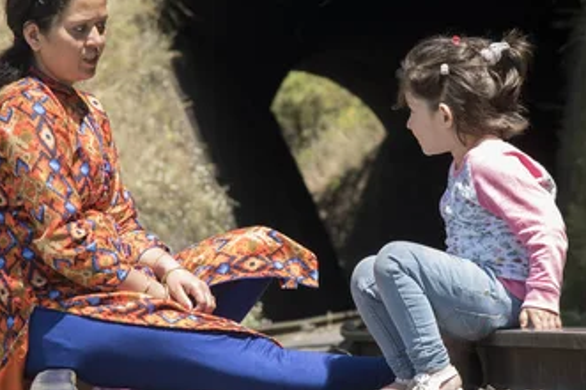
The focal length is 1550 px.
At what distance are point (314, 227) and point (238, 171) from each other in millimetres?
4772

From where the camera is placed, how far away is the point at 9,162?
14.2ft

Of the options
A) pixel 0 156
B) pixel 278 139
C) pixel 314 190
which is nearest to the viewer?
pixel 0 156

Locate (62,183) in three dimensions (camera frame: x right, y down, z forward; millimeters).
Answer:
(-637, -32, 4329)

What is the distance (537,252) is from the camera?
14.5 feet

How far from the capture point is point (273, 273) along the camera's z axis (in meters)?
4.75

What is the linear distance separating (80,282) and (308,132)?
28.7 meters

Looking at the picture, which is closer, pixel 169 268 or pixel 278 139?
pixel 169 268

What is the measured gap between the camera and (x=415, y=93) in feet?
15.6

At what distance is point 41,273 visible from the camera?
442 centimetres

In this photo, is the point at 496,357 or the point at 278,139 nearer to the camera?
the point at 496,357

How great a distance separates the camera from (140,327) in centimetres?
437

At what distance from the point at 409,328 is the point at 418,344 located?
5cm

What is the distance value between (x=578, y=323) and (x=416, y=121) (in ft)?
21.2

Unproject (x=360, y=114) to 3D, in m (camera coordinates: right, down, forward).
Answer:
(1.46, -1.75, 33.66)

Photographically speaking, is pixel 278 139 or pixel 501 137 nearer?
pixel 501 137

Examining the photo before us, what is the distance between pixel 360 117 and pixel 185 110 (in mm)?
18907

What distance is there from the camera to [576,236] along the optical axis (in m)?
12.3

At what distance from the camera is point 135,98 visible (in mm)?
13586

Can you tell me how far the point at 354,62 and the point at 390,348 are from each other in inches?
855

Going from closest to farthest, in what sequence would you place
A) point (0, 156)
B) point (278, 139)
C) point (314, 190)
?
point (0, 156) → point (278, 139) → point (314, 190)

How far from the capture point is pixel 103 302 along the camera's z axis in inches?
173

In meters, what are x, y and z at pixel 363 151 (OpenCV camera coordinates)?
(1.48, -0.90, 32.24)
